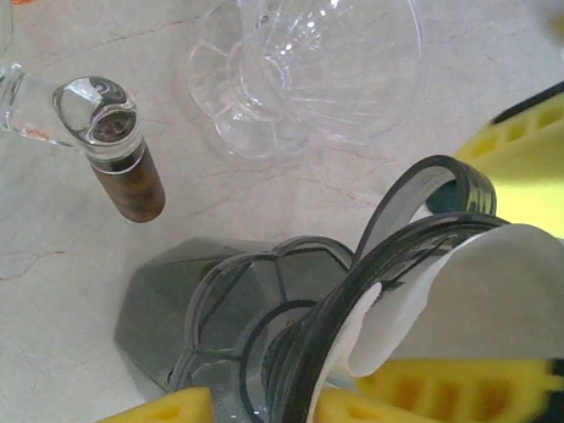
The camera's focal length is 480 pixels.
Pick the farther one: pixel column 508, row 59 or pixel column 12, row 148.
It's pixel column 508, row 59.
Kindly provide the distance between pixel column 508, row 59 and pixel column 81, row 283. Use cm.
approx 40 centimetres
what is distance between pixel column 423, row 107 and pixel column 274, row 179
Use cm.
I get 15 centimetres.
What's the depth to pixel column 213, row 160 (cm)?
Around 27 centimetres.
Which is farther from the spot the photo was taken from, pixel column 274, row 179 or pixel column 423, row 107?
Pixel column 423, row 107 sits farther back.
